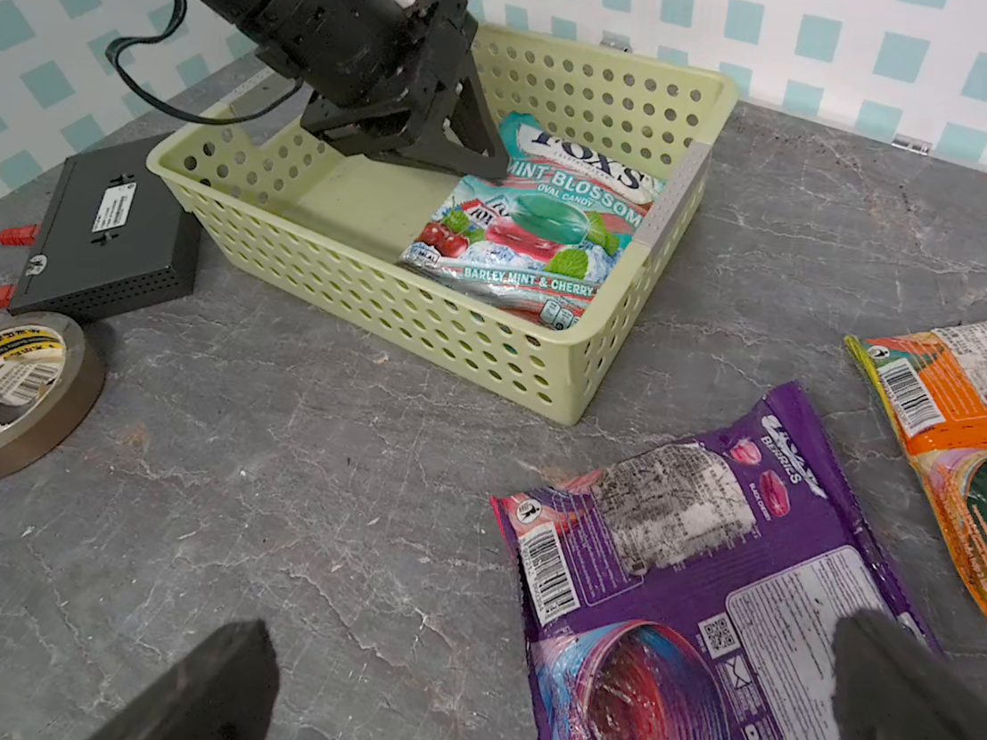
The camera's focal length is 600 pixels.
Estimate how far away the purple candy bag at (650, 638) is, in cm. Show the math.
Real span ≈ 15.5 cm
Edge pixels: (533, 700), (867, 526)
Apparent span = √((867 - 533)² + (700 - 526)²) = 377 px
Depth = focal length × real span / apparent span = 600 × 15.5 / 377 = 24.7 cm
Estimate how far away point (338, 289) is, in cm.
34.6
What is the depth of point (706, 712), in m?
0.22
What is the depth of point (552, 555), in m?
0.25
